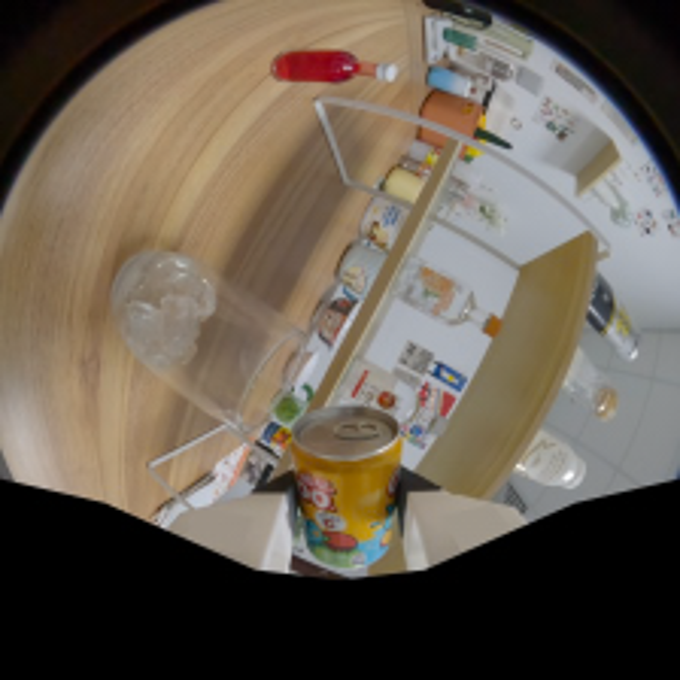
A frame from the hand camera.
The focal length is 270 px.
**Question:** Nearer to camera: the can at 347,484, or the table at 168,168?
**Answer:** can

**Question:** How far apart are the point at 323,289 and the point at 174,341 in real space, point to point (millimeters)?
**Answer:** 503

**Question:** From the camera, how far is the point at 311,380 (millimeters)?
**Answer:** 2101

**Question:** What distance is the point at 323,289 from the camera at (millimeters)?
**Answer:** 594

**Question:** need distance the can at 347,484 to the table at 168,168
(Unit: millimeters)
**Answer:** 211

